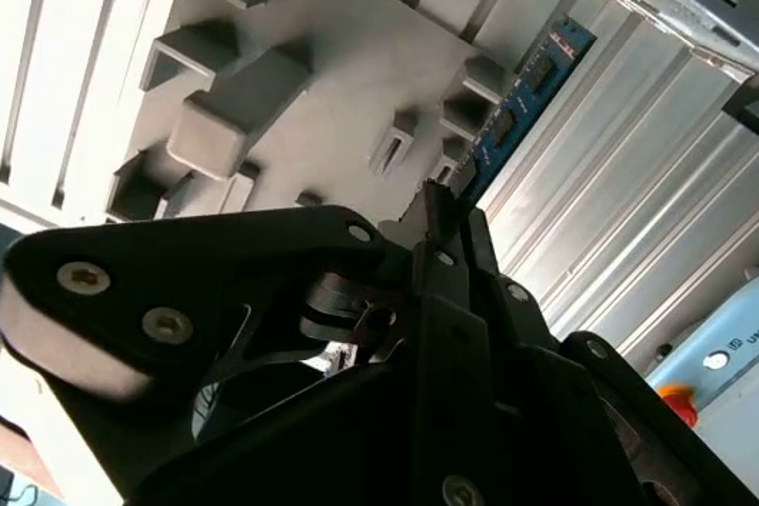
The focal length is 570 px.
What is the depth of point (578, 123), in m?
0.363
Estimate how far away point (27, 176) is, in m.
0.408
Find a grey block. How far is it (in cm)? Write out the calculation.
Pixel: (203, 47)
Opposite edges: (148, 58), (238, 52)
Span in the image = sqrt((238 - 148)^2 + (58 - 52)^2) = 90 px
Physical span ≈ 5.4 cm
Depth = focal length * physical span / span in the image = 570 * 5.4 / 90 = 34.2 cm
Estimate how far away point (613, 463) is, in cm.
8.3
